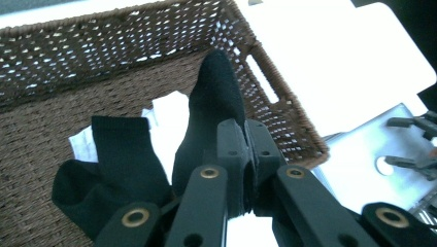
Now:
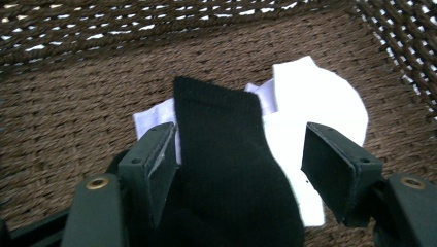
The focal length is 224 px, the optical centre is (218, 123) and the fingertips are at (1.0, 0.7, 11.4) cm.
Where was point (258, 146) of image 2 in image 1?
[145, 148]
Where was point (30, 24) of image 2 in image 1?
out of view
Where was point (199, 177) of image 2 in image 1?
[112, 168]
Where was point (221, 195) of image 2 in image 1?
[124, 176]
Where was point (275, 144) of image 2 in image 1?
[158, 145]
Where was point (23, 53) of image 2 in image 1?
out of view
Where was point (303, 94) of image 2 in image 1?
[172, 115]
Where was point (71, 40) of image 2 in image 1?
[12, 90]
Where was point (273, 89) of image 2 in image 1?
[154, 114]
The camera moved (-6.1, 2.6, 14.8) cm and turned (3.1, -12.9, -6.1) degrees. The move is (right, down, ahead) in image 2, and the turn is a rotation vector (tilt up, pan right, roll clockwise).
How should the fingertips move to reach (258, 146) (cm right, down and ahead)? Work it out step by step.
In image 1: (145, 148)
Lens distortion: small
Corrected for the turn = (145, 148) rotated by (-3.1, 12.9, 6.1) degrees = (195, 154)
Disparity in x = 195 − 258 = -63 px
Pixels from centre = 195 − 218 = -23 px
Depth = (focal length × move right − pixels from centre × move ahead) / disparity = (224 × (-6.1) − (-23) × 14.8) / (-63) = (-1366.4 − (-340.4)) / (-63) = -1026 / (-63) = 16.3 cm
Right of the camera = (x − centre x) × depth / focal length = (258 − 218) × 16.3 / 224 = 2.9 cm
Down from the camera = (y − centre y) × depth / focal length = (146 − 123) × 16.3 / 224 = 1.7 cm
From the fingertips = (right, down, depth) − fingertips = (2.9, 1.7, 16.3) − (1.0, 0.7, 11.4) = (1.9, 1.0, 4.9) cm
Is that point where the fingertips would close? no
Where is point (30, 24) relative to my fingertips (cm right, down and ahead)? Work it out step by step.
In image 1: out of view, so can't triangulate
Estimated depth ≈ 18.1 cm
Right of the camera ≈ -15.4 cm
Down from the camera ≈ -8.1 cm
From the fingertips = (right, down, depth) − fingertips = (-15.4, -8.1, 18.1) − (1.0, 0.7, 11.4) = (-16.4, -8.8, 6.7) cm
Is that point where the fingertips would close? no
